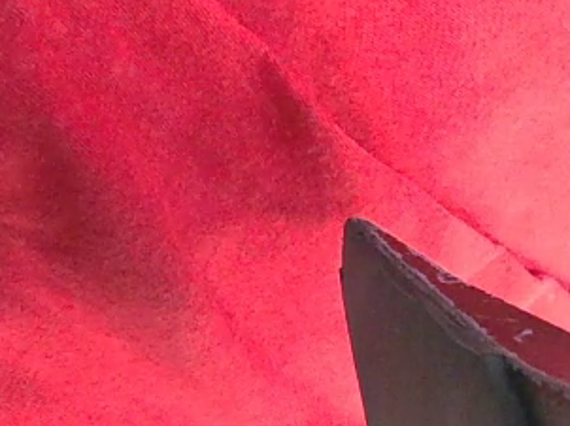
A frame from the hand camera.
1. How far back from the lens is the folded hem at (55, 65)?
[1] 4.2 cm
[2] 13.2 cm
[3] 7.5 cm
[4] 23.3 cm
[2] 13.2 cm
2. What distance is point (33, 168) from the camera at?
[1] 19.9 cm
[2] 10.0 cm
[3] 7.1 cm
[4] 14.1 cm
[4] 14.1 cm
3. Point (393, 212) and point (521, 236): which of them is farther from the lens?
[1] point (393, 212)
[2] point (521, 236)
[2] point (521, 236)
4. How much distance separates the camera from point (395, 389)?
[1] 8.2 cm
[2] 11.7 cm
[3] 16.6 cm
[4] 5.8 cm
[2] 11.7 cm
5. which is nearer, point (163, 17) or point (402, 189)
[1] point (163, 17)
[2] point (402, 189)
[1] point (163, 17)
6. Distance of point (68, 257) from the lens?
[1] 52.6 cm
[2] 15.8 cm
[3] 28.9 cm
[2] 15.8 cm
